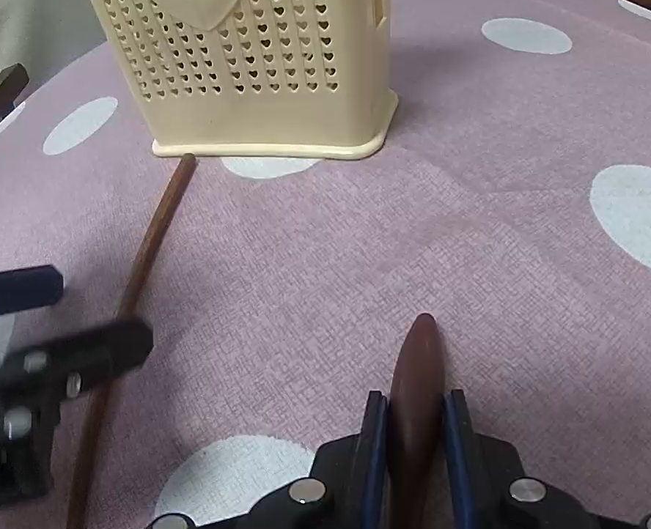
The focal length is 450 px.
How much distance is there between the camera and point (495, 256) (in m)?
0.154

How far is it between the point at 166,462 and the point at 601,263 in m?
0.167

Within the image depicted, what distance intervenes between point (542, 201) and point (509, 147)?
0.039m

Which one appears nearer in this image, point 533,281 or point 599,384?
point 599,384

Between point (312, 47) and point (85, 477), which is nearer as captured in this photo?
point (85, 477)

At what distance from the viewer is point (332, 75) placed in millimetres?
174

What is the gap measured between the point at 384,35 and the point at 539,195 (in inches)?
3.95

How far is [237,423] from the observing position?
132 mm

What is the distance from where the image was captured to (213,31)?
0.553 feet

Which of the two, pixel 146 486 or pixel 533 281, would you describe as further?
pixel 533 281

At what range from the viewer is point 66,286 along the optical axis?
18.8cm

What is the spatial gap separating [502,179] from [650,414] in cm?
11.4

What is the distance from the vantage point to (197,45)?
0.580 feet

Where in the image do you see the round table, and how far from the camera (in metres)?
(637, 331), 0.124 metres

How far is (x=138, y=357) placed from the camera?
0.447ft

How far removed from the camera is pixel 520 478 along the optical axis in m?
0.078

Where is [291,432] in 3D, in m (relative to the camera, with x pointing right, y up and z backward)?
(-0.011, -0.049, -0.128)

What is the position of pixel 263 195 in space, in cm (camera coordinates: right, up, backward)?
(-2.8, 3.0, -19.7)
